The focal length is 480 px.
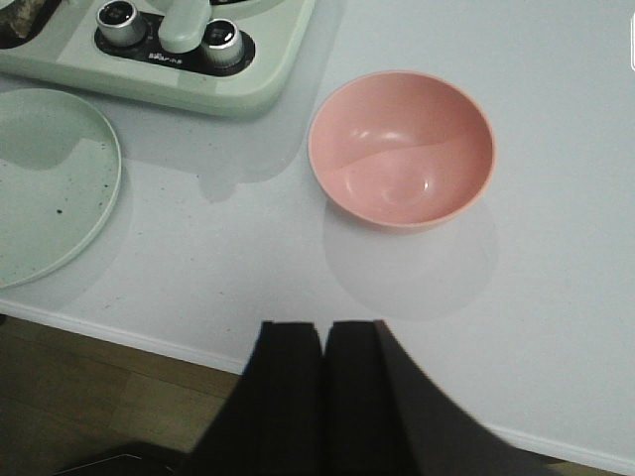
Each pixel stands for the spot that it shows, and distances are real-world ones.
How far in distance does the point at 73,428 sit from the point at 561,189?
1171 mm

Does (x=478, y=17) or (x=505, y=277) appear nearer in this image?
(x=505, y=277)

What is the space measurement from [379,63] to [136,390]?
3.313ft

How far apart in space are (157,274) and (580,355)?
31.5cm

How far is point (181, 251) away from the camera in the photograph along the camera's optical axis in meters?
0.39

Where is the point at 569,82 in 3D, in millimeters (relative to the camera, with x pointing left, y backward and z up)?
(-225, -445, 132)

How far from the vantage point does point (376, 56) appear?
1.531 ft

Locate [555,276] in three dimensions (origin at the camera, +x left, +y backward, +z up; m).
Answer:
(-0.176, -0.368, -0.036)

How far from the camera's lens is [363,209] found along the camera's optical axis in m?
0.39

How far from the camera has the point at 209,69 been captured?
38.6 cm

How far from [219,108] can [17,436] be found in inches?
44.09

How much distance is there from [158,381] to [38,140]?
2.854 ft

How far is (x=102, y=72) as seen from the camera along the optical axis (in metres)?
0.39

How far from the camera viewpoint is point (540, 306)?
0.36m

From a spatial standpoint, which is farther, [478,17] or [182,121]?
[478,17]

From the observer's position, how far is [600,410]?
1.076 ft

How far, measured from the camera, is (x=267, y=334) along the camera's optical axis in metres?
0.10

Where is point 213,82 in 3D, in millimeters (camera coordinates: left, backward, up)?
(84, -382, 114)

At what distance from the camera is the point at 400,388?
0.266ft

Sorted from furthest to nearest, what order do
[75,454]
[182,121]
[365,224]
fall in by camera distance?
1. [75,454]
2. [182,121]
3. [365,224]

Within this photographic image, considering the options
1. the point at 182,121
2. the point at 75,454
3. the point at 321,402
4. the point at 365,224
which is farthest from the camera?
the point at 75,454

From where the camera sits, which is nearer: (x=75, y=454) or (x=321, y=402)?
(x=321, y=402)

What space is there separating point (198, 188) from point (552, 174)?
0.965ft
